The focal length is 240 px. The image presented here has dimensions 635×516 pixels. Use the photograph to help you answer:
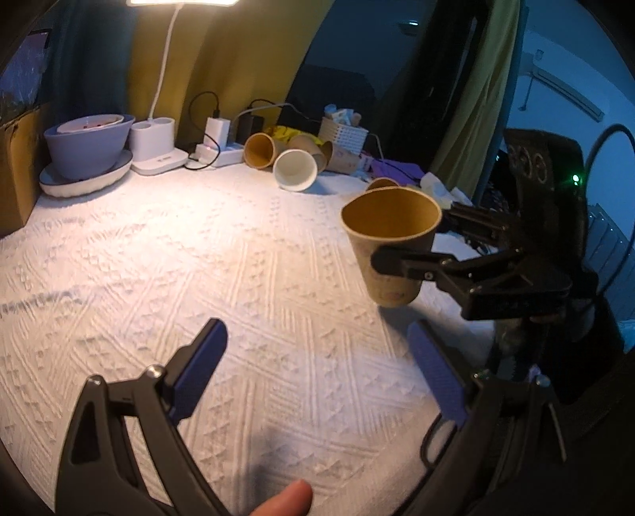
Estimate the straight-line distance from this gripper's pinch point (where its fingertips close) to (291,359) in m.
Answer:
0.053

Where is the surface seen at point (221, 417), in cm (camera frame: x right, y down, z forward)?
(-5.6, 9.4, 11.2)

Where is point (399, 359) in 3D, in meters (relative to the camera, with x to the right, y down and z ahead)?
(0.073, 0.089, 0.189)

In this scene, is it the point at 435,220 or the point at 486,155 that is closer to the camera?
the point at 435,220

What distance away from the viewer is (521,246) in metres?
0.127

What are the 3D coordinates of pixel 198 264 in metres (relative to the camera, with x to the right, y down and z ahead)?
(-0.108, 0.007, 0.204)

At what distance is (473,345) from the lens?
0.744 feet

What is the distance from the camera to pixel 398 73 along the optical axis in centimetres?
86.2

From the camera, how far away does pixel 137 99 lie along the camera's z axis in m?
0.264

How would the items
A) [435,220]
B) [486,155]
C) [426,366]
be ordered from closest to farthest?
[426,366]
[435,220]
[486,155]

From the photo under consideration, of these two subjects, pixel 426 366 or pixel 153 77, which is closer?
pixel 426 366

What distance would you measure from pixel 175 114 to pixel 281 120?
0.274 meters

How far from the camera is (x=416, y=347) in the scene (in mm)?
101

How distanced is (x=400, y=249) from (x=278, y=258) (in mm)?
139

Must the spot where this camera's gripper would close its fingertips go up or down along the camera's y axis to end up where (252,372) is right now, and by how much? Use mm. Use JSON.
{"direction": "down", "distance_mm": 42}

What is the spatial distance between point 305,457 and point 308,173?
386 millimetres

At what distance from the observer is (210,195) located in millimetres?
308

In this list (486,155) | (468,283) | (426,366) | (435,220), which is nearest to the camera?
(426,366)

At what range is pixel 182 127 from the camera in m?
0.376

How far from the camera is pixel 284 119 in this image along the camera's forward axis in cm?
54.0

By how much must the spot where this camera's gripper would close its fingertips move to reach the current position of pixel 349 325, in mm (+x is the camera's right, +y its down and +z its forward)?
(30, 25, 76)

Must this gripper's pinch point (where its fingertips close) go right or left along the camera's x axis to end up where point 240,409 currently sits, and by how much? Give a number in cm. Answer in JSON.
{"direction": "left", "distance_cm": 4.6}

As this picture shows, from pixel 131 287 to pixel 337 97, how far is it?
869mm

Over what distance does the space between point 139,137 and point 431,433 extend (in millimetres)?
523

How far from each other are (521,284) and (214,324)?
163 millimetres

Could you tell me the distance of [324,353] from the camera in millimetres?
175

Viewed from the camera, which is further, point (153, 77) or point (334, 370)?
point (153, 77)
